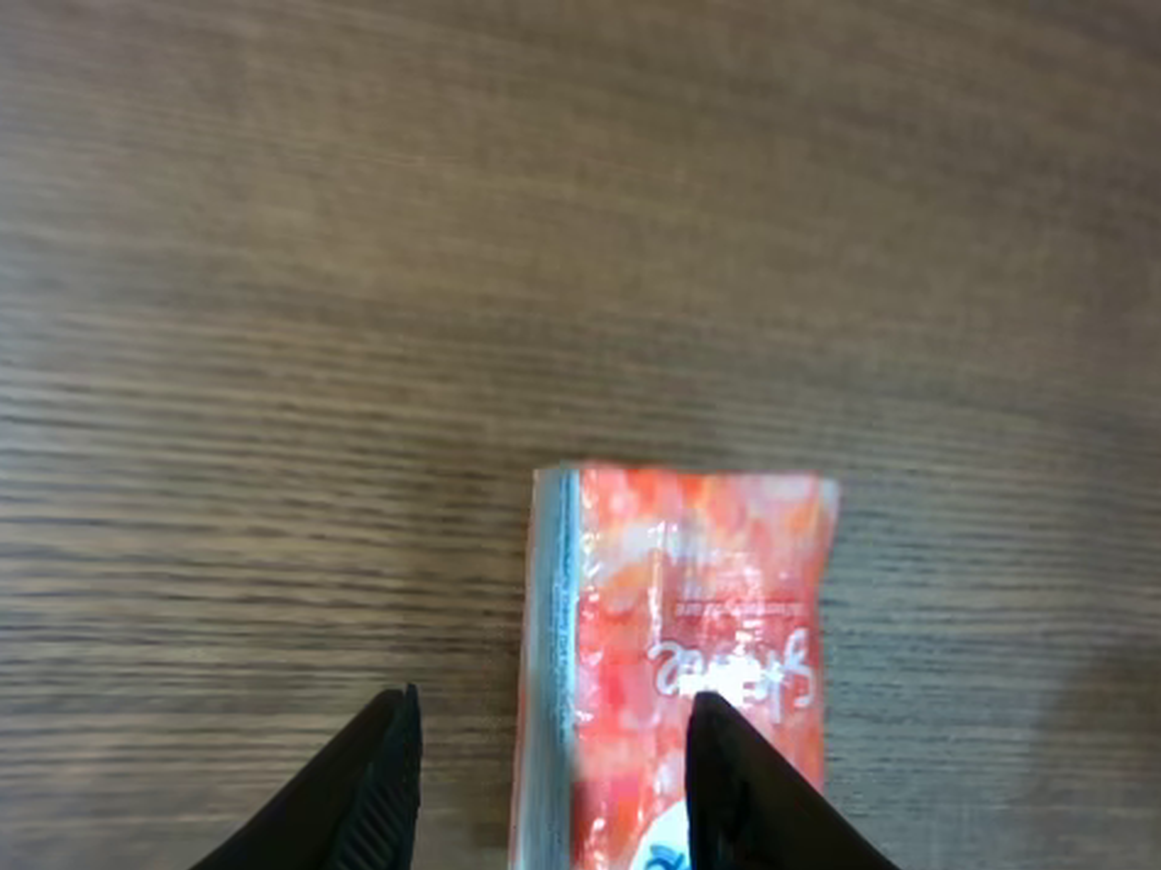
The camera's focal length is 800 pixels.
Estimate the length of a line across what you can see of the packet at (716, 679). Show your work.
True size ≈ 5.1 cm
Endpoints: (522, 669), (822, 685)
Size in pixels = sqrt((822 - 522)^2 + (685 - 669)^2) = 300 px
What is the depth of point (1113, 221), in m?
0.201
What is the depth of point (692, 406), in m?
0.162
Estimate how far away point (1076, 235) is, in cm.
19.7
